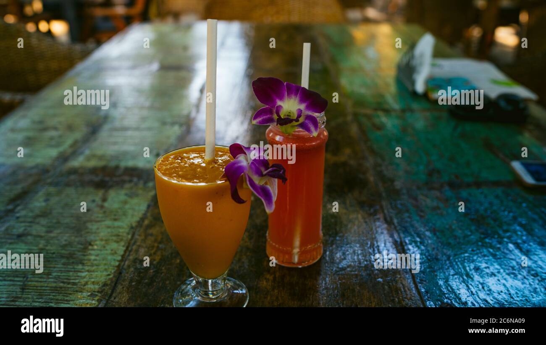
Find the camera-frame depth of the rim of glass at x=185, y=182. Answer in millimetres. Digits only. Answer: 606
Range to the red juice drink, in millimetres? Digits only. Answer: 689
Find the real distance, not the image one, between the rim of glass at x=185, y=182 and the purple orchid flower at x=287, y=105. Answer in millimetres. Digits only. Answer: 117
